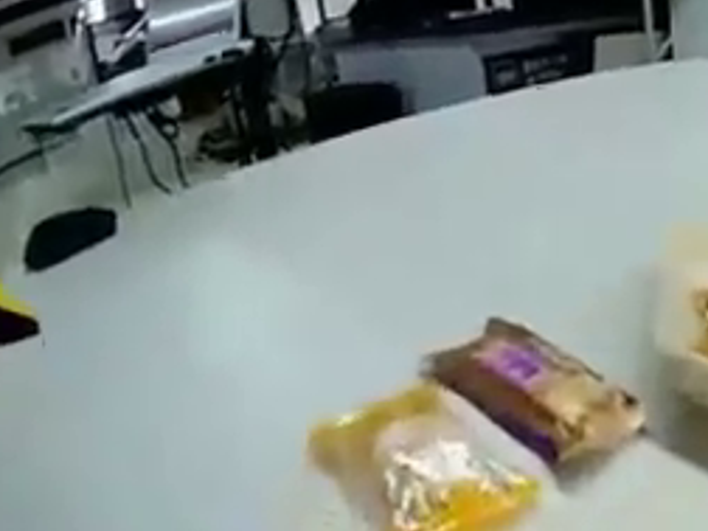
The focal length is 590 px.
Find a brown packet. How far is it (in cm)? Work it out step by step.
Position in the image: (529, 386)
Opposite edges: (506, 431), (565, 352)
Apparent size = √((565 − 506)² + (431 − 352)²) = 99 px
Physical size ≈ 3.6 cm
Distance from the camera = focal length × physical size / apparent size = 590 × 3.6 / 99 = 21.5 cm
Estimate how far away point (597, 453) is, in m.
0.187
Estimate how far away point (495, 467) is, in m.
0.177
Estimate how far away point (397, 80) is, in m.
2.451
